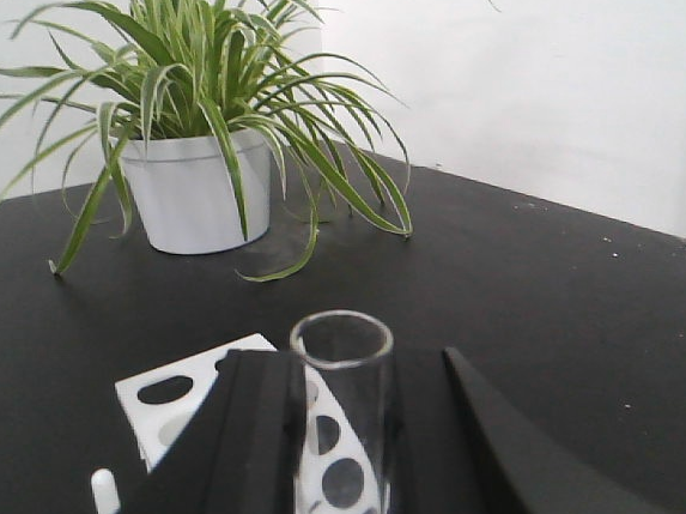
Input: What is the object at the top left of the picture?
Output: A potted leafy plant
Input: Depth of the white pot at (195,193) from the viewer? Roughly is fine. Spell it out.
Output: sixty-one centimetres
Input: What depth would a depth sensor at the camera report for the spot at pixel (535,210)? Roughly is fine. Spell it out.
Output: seventy centimetres
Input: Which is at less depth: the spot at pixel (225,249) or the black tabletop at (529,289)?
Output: the black tabletop at (529,289)
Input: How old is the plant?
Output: The photo can't show how old the plant is.
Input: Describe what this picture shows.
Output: A gripper holds a clear tube in front of a white rack with round holes on a black table, with a leafy green plant in a white pot behind it.
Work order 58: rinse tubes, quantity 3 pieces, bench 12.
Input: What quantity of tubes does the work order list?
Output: 3 pieces
